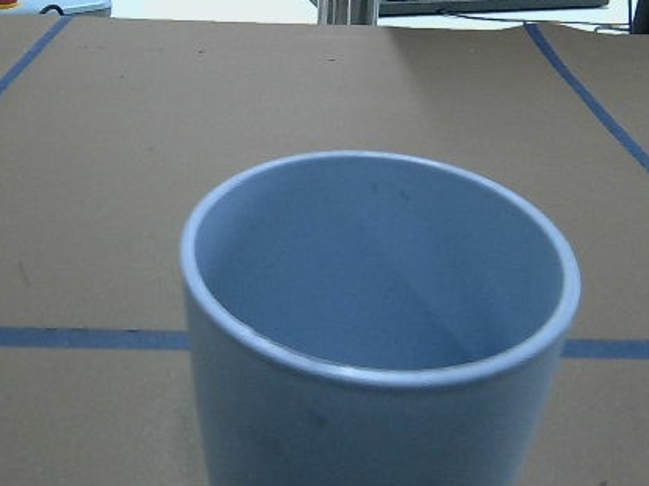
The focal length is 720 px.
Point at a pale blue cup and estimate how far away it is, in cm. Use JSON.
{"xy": [382, 300], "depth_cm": 19.1}
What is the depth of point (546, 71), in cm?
55.0
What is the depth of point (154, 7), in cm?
102.1
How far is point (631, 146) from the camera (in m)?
0.436
